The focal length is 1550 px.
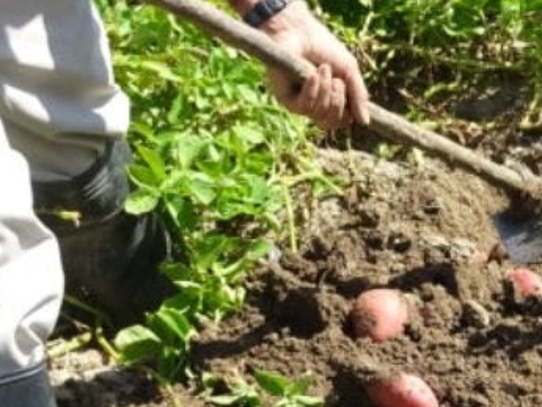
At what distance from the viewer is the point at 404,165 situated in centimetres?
353

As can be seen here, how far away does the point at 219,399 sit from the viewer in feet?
9.53

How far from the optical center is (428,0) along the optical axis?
3.72 m

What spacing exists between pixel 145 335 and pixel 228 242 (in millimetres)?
250

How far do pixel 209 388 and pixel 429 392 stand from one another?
430mm

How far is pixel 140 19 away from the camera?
355 centimetres

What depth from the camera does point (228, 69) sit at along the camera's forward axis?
3327mm

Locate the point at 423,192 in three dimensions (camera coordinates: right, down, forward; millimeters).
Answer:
(330, -24, 3361)

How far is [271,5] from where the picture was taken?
2.85 meters

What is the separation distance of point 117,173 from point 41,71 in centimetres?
33

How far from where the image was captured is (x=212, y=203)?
3044 mm

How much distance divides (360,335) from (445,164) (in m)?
0.60

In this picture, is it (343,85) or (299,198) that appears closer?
(343,85)

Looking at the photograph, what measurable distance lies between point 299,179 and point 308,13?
0.55 meters

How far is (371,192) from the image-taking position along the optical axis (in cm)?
345

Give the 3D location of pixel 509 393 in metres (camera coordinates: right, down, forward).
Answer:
(0.43, 0.34, 2.77)

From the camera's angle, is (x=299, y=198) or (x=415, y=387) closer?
(x=415, y=387)

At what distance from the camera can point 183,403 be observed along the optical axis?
2935 mm

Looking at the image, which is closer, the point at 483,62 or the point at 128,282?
the point at 128,282

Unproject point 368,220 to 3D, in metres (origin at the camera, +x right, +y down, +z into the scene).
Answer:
(0.21, 0.04, 3.35)

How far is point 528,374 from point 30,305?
993 mm
